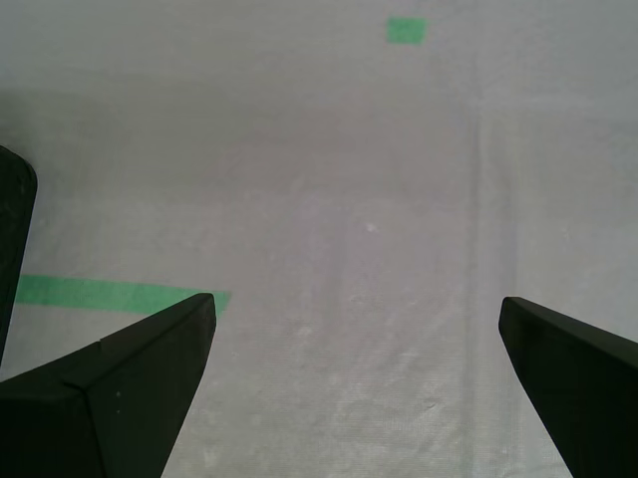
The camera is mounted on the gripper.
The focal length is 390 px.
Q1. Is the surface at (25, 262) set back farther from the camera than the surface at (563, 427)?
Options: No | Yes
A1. Yes

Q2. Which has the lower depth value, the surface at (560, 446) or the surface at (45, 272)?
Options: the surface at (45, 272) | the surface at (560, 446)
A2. the surface at (560, 446)

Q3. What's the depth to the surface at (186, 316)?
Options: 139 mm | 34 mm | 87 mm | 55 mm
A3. 87 mm

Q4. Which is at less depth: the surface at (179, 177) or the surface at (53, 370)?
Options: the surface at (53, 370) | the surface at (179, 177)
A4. the surface at (53, 370)

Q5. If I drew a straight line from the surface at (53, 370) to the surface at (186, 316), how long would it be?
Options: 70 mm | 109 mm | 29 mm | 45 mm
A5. 29 mm

